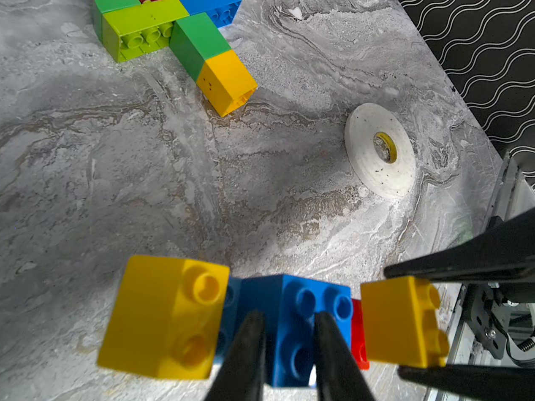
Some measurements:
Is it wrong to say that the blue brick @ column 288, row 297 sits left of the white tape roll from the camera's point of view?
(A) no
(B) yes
A
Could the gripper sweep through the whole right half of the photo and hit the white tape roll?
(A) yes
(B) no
A
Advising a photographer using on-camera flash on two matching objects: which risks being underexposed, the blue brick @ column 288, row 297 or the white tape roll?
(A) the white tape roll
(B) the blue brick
A
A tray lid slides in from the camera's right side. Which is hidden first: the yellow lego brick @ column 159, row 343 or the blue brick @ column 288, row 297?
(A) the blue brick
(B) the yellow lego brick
A
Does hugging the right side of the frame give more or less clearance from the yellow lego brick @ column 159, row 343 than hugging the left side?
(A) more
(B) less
A
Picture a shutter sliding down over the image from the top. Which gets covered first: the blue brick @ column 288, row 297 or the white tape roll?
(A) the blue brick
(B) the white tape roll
B
